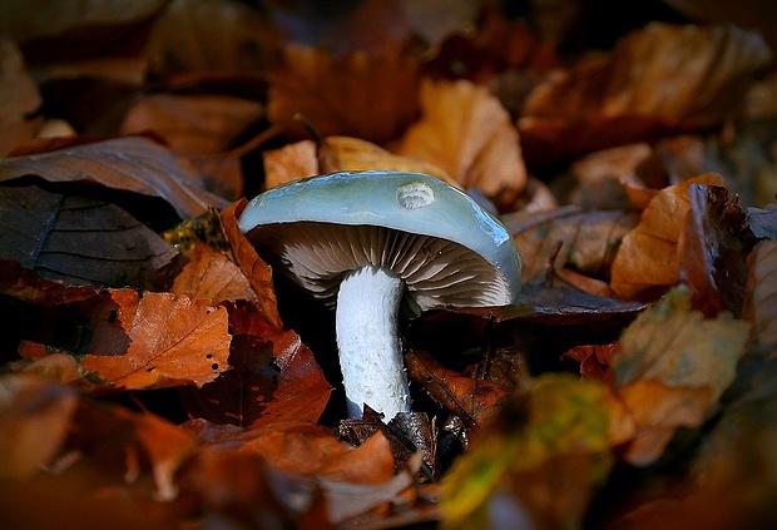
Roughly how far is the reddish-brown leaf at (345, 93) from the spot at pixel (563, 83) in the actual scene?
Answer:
7 cm
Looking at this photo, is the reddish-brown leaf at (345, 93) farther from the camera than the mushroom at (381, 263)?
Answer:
yes
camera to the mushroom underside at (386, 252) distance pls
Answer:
19 cm
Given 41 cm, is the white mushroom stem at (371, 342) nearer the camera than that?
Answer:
yes
